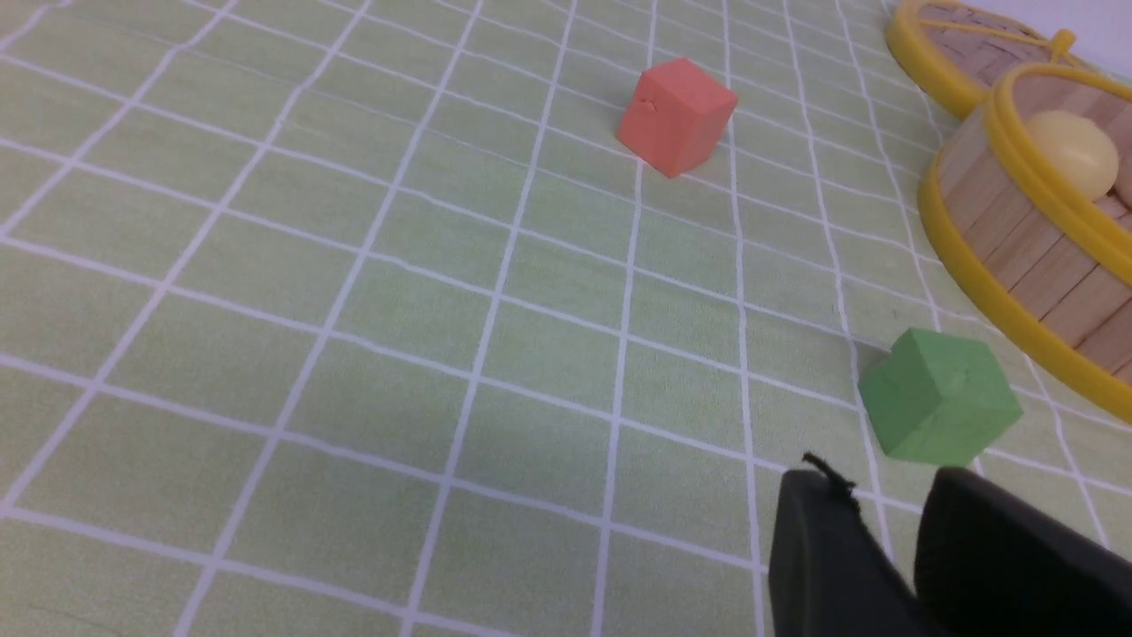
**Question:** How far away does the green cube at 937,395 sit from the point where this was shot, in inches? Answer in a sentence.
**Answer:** In this image, the depth of the green cube at 937,395 is roughly 10.7 in.

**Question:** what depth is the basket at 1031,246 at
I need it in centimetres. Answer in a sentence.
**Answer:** The distance from the camera to the basket at 1031,246 is 35.5 cm.

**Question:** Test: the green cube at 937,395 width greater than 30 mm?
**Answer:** Yes

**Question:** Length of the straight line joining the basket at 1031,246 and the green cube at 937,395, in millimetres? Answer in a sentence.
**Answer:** In the real scene, the basket at 1031,246 and the green cube at 937,395 are separated by 129 mm, point to point.

